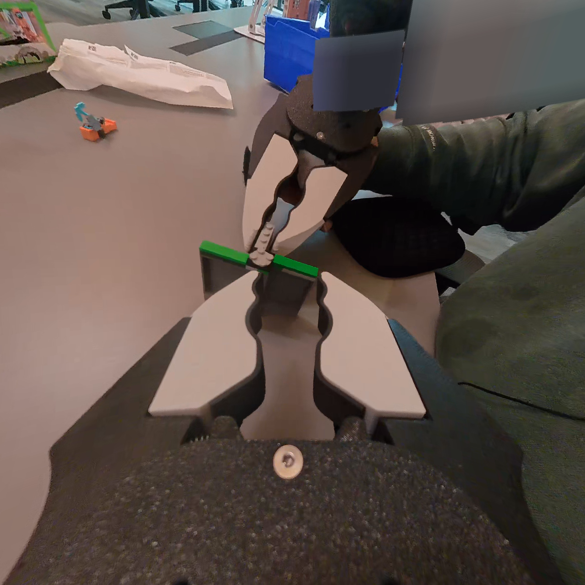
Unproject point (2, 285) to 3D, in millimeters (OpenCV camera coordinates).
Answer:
(-216, -5, 183)

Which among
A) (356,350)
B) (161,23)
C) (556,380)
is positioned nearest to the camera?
(356,350)

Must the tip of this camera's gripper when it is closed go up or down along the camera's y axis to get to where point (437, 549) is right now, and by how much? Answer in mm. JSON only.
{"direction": "down", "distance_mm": 50}

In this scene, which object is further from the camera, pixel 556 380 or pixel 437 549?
pixel 556 380

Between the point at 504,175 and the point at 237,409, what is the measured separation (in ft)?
1.21

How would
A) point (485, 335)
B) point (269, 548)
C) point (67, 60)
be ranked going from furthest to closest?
point (67, 60), point (485, 335), point (269, 548)

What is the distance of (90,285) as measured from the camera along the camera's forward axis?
19.9 centimetres

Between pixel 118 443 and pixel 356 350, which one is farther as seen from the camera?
pixel 356 350

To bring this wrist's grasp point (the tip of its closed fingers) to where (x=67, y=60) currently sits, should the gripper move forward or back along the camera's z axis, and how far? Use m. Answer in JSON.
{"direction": "forward", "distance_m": 0.184}

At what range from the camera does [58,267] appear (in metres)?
0.20

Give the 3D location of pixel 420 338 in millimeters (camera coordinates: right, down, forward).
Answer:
(129, 46, 248)

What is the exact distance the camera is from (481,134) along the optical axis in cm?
27.3

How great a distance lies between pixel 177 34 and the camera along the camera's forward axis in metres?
0.65

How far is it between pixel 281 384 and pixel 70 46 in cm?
64.0

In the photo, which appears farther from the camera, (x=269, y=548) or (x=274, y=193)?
(x=274, y=193)

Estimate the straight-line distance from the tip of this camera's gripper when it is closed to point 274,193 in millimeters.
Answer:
81

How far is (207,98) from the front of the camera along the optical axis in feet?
1.31

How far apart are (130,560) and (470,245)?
6.899 ft

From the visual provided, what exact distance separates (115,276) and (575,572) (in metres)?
0.32

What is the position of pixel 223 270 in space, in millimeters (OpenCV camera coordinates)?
(-51, -16, 180)

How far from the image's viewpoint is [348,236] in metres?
0.29

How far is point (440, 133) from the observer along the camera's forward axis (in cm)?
27.6

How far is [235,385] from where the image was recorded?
68 millimetres

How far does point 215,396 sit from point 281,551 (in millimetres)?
35

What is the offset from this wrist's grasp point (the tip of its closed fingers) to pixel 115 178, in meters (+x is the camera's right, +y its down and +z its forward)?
(-0.196, -0.118, 0.131)

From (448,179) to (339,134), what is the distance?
0.18m

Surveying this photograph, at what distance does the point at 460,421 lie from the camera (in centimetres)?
6.1
